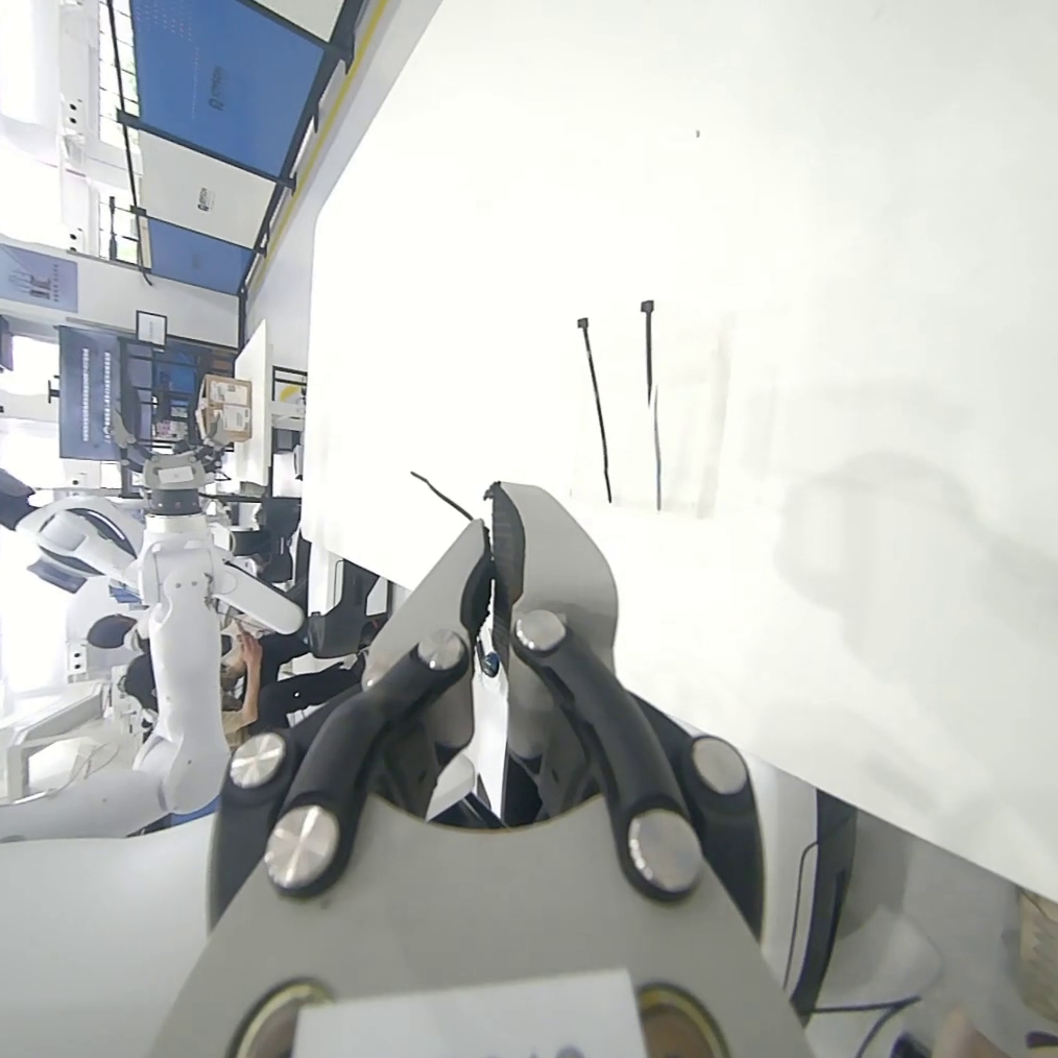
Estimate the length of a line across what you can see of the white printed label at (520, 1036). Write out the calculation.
Actual size ~ 3.2 cm
Opposite edges: (295, 1036), (642, 1036)
Size in pixels = 642 - 295 = 347 px
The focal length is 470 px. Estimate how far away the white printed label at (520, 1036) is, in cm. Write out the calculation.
Distance from the camera = focal length * actual size / size in pixels = 470 * 3.2 / 347 = 4.3 cm
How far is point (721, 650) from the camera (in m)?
0.22
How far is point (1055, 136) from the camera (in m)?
0.14
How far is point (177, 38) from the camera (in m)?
2.53
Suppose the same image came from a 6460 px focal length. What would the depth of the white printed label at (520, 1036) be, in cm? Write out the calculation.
Distance from the camera = focal length * actual size / size in pixels = 6460 * 3.2 / 347 = 59.6 cm
